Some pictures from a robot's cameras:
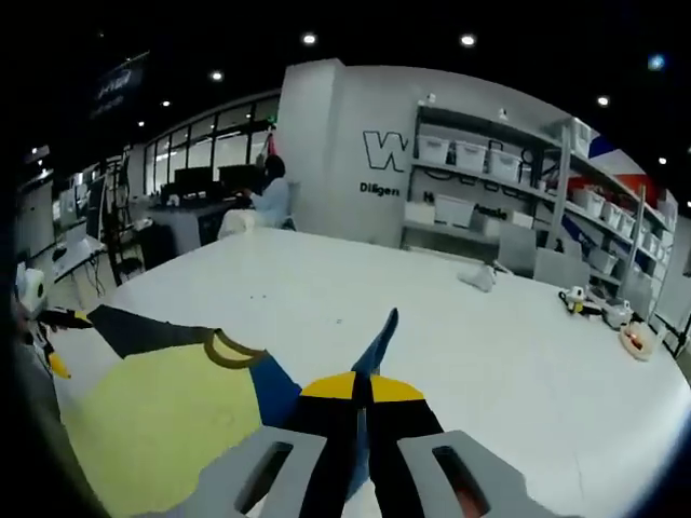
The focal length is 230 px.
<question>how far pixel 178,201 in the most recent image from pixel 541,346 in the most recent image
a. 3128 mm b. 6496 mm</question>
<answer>a</answer>
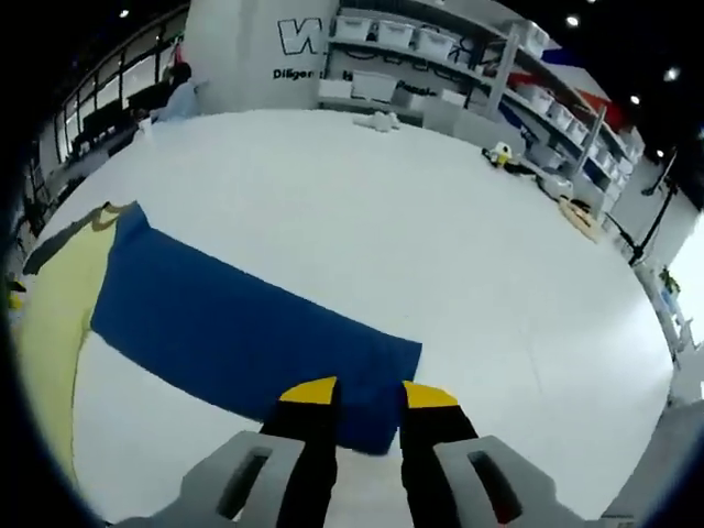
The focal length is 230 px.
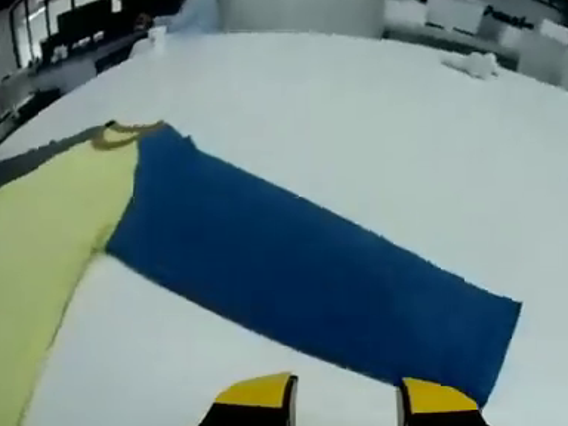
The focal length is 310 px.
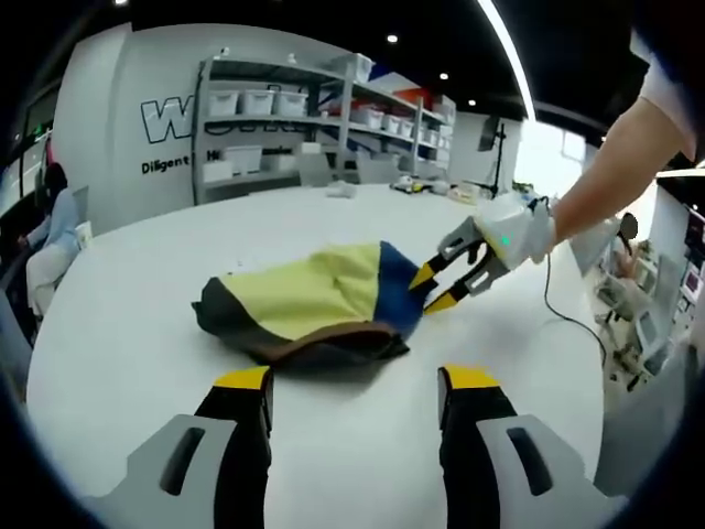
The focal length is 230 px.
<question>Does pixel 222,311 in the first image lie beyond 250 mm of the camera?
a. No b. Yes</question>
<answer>b</answer>
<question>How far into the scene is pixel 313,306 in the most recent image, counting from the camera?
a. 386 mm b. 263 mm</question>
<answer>b</answer>
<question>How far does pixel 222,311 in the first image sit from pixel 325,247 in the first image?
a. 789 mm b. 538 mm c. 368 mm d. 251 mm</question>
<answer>b</answer>
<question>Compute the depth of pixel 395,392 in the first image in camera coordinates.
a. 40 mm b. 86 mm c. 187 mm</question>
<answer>b</answer>
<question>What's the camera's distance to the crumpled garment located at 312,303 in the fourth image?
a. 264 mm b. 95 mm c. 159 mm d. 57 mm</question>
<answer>a</answer>
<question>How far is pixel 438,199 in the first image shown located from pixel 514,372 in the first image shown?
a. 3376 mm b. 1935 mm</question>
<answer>b</answer>
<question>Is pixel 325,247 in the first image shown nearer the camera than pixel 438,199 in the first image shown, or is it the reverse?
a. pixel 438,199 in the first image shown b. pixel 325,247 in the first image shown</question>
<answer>b</answer>
